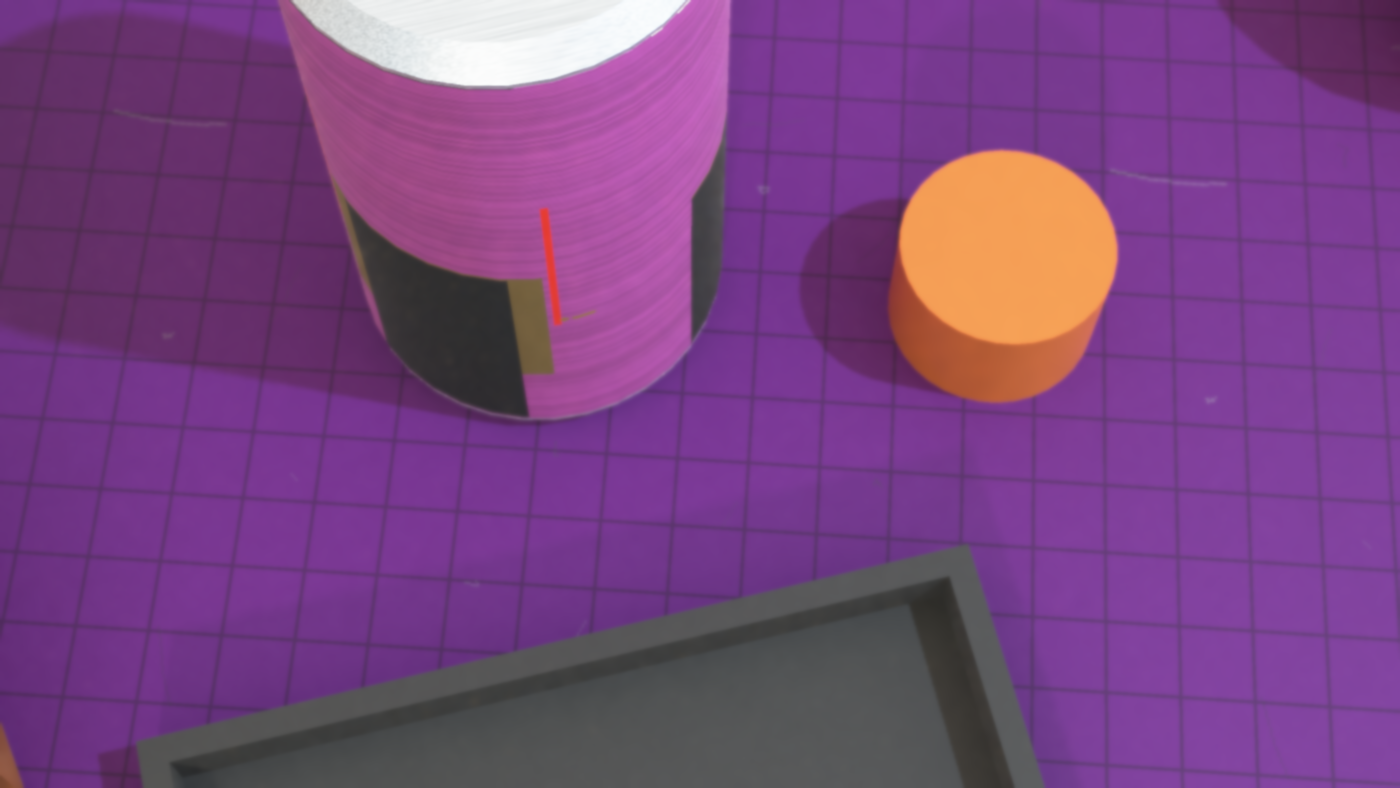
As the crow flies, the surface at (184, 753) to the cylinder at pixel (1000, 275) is 16 cm.
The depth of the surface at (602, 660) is 38 cm.
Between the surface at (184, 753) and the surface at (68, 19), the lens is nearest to the surface at (184, 753).
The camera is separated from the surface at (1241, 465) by 40 cm.
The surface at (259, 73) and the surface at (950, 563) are 17 cm apart.
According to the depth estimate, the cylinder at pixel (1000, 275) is 39 cm from the camera.
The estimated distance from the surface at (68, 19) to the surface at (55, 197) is 4 cm.
